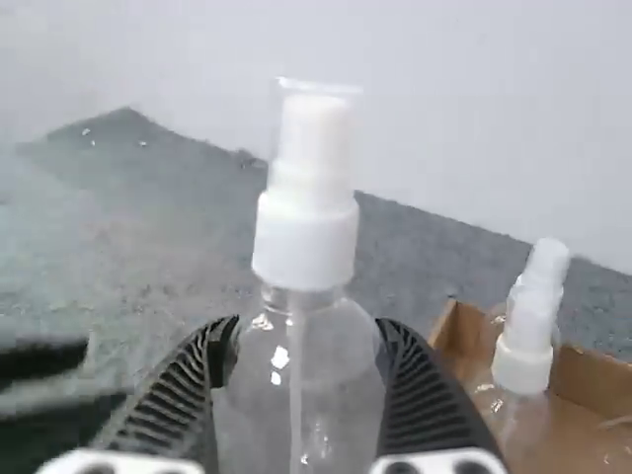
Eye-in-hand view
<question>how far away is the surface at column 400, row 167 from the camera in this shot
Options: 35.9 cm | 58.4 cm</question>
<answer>58.4 cm</answer>
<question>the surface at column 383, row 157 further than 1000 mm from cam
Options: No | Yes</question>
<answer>No</answer>
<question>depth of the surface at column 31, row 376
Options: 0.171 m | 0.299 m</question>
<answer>0.171 m</answer>
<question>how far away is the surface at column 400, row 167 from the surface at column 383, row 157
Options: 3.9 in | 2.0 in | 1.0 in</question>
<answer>1.0 in</answer>
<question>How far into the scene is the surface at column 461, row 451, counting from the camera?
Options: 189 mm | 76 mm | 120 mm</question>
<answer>76 mm</answer>
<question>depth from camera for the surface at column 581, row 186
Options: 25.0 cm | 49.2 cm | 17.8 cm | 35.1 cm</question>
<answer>49.2 cm</answer>
